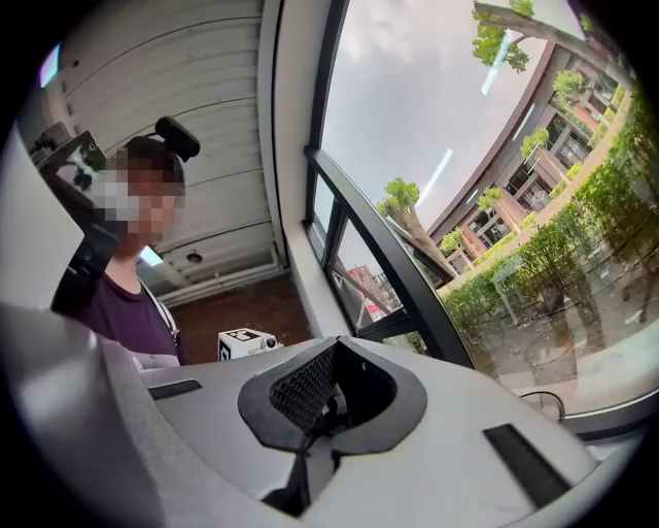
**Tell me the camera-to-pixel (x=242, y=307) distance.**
2.28 meters.

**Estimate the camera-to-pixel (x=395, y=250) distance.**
0.63 meters.

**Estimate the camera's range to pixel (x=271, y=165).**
1.23 meters.

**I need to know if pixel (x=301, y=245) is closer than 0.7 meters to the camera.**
No.

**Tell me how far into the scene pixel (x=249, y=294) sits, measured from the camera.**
2.41 meters.

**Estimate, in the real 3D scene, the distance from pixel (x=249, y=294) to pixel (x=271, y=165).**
2.03 meters.

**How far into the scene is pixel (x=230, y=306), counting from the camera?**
2.24 meters.

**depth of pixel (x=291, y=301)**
2.45 meters.

